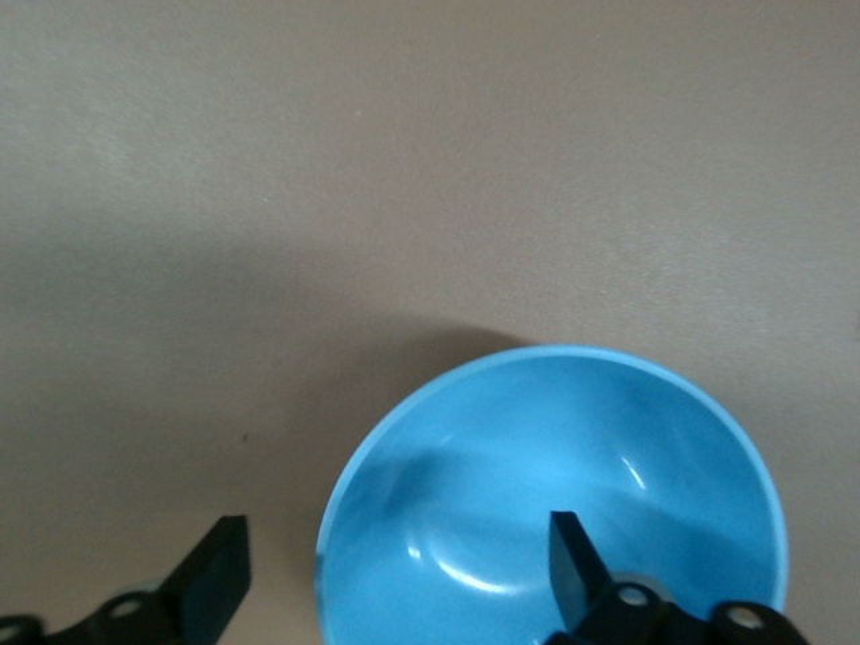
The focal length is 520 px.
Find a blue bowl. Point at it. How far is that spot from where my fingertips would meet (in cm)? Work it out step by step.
Where the fingertips would meet: at (401, 525), depth: about 16.4 cm
Blue bowl: at (434, 543), depth: about 19.0 cm
Forward = object depth - fingertip depth = 19.0 - 16.4 = 2.6 cm
Right of the fingertips: about 1.1 cm
Down from the fingertips: about 1.6 cm
Total distance = sqrt(forward^2 + right^2 + down^2) = sqrt(2.6^2 + 1.1^2 + 1.6^2) = 3.2 cm
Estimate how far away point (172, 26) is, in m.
0.178
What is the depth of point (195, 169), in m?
0.183
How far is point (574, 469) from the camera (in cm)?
19.1
